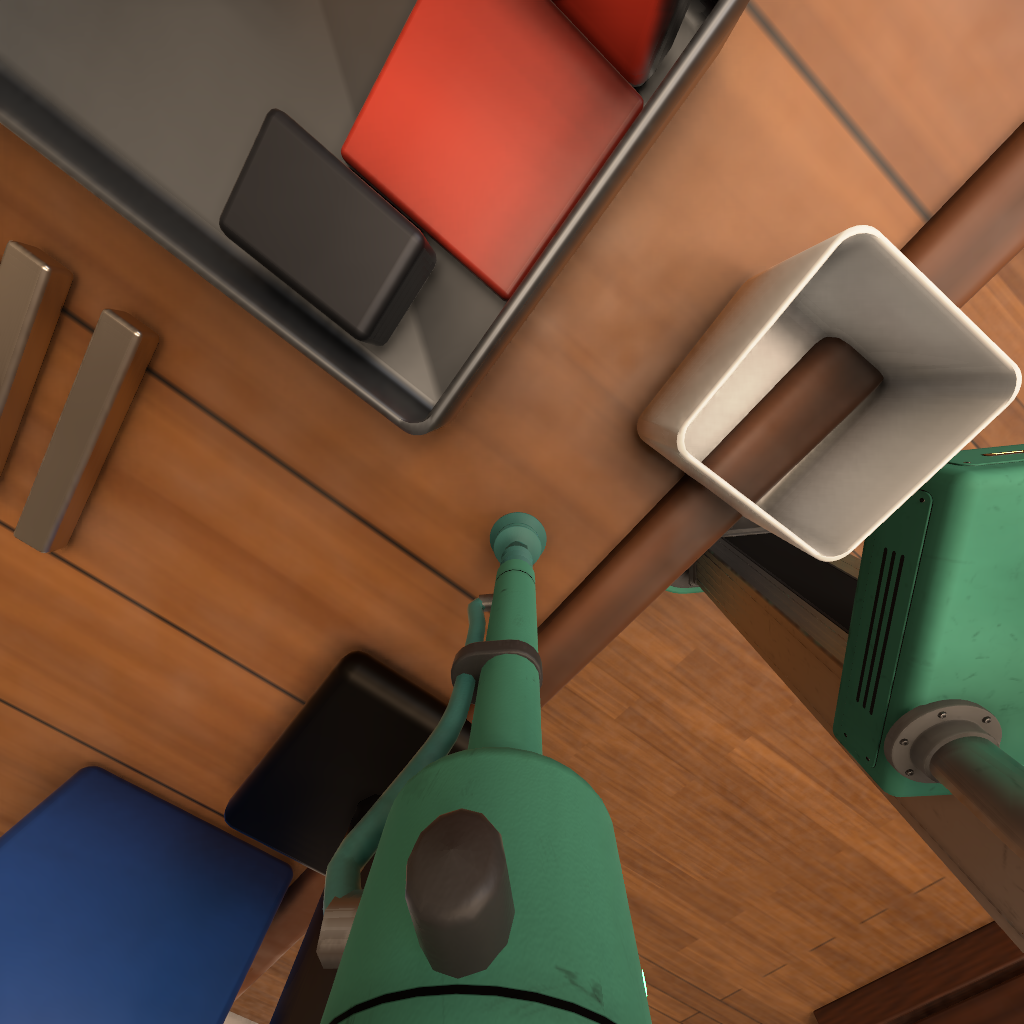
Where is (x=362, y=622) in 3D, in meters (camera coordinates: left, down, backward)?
(0.094, 0.070, -0.244)

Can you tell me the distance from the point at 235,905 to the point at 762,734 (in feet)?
5.660

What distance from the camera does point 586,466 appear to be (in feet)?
0.686

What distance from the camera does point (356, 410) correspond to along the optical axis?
204 mm

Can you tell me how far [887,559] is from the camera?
342 mm

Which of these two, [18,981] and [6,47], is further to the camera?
[18,981]

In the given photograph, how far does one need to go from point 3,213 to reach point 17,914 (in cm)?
37.6

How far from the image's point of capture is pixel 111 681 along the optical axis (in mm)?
264

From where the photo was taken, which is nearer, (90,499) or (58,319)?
(58,319)

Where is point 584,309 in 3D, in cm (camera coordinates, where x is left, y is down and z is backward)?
(-3.5, -9.8, -18.6)

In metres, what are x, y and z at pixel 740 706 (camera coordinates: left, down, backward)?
(-0.837, 0.713, -1.413)

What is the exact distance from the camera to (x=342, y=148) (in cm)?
15.9

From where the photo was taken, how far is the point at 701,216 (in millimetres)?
173

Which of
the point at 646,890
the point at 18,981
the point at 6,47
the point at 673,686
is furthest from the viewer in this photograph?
the point at 646,890

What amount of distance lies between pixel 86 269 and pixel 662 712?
1.697m

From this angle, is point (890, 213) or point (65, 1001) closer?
point (890, 213)

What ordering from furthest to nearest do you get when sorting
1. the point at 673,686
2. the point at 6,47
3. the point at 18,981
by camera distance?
the point at 673,686 > the point at 18,981 > the point at 6,47

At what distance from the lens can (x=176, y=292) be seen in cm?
19.0

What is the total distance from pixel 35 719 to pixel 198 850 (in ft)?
0.493

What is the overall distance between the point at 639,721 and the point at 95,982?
1514mm

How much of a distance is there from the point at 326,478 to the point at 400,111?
0.165m

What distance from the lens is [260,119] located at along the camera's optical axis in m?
0.164

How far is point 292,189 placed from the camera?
146mm
